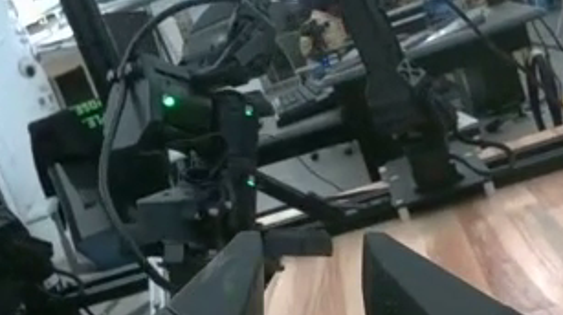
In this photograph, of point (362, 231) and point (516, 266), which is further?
point (362, 231)

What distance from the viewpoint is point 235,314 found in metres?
0.073

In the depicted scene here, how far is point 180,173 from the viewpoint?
484mm

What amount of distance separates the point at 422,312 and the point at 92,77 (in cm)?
75.0

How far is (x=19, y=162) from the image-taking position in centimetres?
369.4

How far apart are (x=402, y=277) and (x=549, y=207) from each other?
62.3cm

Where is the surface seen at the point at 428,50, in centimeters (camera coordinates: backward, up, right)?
(-122.5, 21.8, 29.7)

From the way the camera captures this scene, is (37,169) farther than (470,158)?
Yes

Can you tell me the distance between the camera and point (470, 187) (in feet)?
2.446

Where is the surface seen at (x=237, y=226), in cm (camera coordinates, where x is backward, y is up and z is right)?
(-48.5, -5.6, -3.6)

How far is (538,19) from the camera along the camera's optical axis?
3.967 feet

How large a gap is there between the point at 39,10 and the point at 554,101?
131.11 inches

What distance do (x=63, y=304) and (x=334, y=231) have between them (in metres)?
0.423

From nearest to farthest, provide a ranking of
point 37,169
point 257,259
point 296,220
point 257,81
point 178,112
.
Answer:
point 257,259, point 178,112, point 257,81, point 296,220, point 37,169

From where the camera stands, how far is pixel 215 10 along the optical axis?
0.544m

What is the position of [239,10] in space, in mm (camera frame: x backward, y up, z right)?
(-515, 128, -37)

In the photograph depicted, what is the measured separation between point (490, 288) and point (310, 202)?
0.300 meters

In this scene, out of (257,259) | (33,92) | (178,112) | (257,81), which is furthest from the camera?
(33,92)

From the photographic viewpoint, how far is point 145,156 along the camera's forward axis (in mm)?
476

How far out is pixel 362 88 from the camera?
128.0 cm

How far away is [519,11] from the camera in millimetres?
1268

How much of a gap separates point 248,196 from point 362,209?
0.317 m

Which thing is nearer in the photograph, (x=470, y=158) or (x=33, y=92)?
(x=470, y=158)
